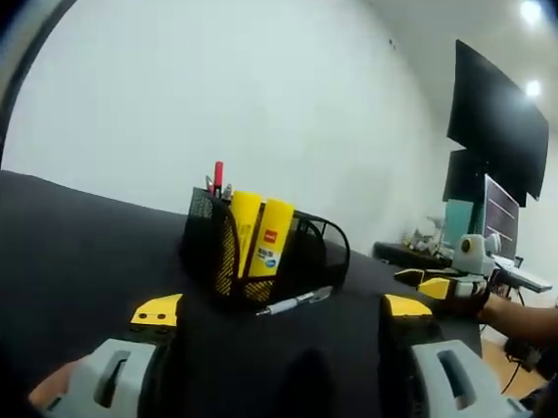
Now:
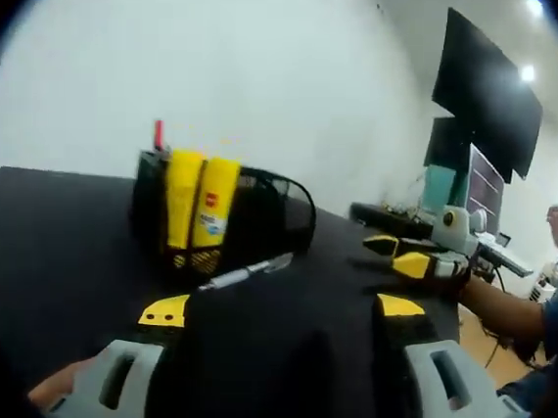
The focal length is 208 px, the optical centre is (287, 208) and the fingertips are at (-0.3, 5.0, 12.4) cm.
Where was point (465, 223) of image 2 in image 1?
[481, 246]
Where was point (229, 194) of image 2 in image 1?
[285, 232]
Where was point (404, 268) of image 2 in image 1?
[427, 291]
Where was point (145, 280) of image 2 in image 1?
[195, 304]
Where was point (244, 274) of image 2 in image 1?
[293, 303]
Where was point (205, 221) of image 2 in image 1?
[262, 255]
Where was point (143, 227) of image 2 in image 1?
[194, 258]
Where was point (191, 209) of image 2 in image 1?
[250, 243]
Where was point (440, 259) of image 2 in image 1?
[459, 281]
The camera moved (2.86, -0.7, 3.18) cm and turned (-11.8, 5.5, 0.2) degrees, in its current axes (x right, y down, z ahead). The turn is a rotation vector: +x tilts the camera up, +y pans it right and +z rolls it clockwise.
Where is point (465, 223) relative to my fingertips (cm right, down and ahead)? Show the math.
In image 1: (481, 246)
Lens distortion: too large to triangulate
Depth ~ 20.9 cm
Right of the camera ~ 24.8 cm
Down from the camera ~ 2.2 cm
Offset = (right, down, depth) - fingertips = (24.8, 2.2, 20.9) - (-0.3, 5.0, 12.4) = (25.1, -2.8, 8.5) cm
Would the fingertips close on that exact spot? no
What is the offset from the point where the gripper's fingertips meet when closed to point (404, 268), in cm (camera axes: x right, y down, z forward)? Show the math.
In image 1: (427, 291)
Lens distortion: too large to triangulate
Depth ~ 19.8 cm
Right of the camera ~ 13.1 cm
Down from the camera ~ 6.7 cm
Offset = (right, down, depth) - fingertips = (13.1, 6.7, 19.8) - (-0.3, 5.0, 12.4) = (13.4, 1.7, 7.4) cm
Would the fingertips close on that exact spot? no
